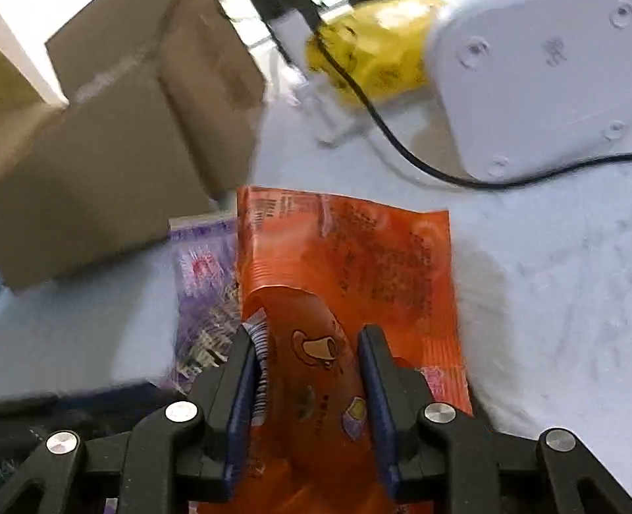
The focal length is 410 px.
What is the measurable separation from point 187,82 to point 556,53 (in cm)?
22.6

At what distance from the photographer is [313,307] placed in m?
0.10

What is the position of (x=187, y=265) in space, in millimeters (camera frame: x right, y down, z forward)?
(-67, 5, 205)

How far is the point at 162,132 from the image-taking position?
23.8 centimetres

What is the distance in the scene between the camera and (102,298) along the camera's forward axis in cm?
29.5

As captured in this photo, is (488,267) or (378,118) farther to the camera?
(378,118)

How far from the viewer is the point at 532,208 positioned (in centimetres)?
16.5

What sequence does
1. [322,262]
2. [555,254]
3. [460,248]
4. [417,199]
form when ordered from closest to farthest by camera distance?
[322,262] → [555,254] → [460,248] → [417,199]

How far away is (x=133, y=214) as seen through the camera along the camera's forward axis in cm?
26.8

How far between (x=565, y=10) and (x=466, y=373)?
0.14 metres

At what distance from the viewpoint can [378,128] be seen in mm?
271

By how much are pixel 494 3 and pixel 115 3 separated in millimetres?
479

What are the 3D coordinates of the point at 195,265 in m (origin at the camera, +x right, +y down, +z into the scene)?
(-0.062, 0.005, 0.204)

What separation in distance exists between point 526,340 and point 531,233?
52 mm

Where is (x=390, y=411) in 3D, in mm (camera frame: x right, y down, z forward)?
(15, 32, 78)

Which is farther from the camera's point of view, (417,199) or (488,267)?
(417,199)

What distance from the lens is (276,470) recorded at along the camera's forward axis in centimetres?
9.9

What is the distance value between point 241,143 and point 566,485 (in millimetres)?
304

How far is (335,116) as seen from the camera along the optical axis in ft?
0.92

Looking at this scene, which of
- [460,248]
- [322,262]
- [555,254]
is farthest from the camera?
[460,248]

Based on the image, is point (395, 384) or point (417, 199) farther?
point (417, 199)

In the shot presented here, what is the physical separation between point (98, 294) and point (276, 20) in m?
0.28

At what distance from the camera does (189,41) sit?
264mm
